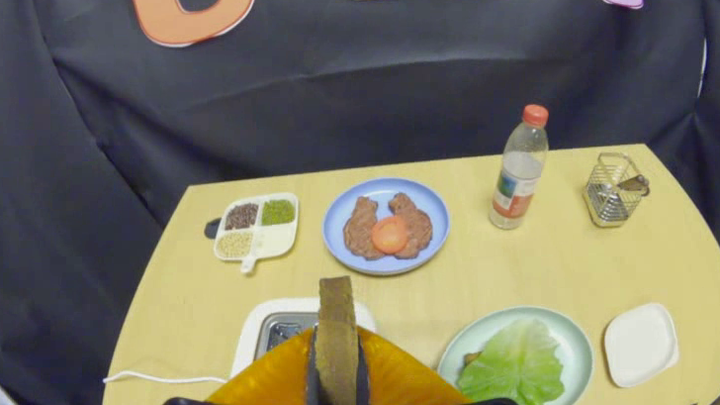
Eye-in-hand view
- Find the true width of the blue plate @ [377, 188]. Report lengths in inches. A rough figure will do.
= 8
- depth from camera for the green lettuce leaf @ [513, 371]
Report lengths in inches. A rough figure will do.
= 11
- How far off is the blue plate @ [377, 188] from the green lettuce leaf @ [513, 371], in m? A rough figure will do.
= 0.42
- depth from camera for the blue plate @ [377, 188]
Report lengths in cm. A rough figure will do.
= 58
